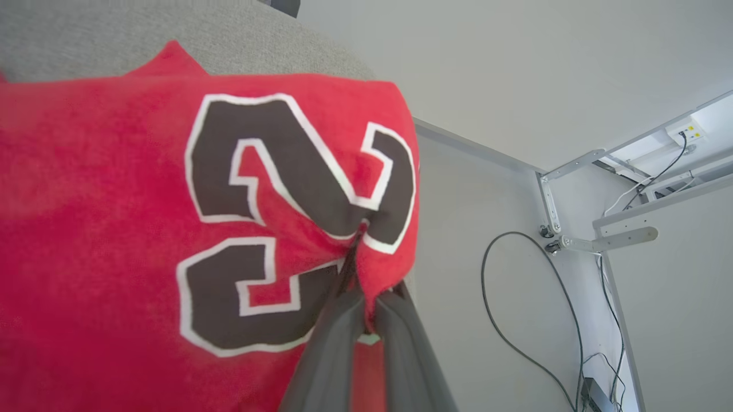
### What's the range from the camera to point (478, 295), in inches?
27

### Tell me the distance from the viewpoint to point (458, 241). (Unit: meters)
0.74

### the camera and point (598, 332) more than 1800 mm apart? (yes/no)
no

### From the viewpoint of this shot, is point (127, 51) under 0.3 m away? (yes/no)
yes

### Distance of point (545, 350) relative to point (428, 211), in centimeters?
48

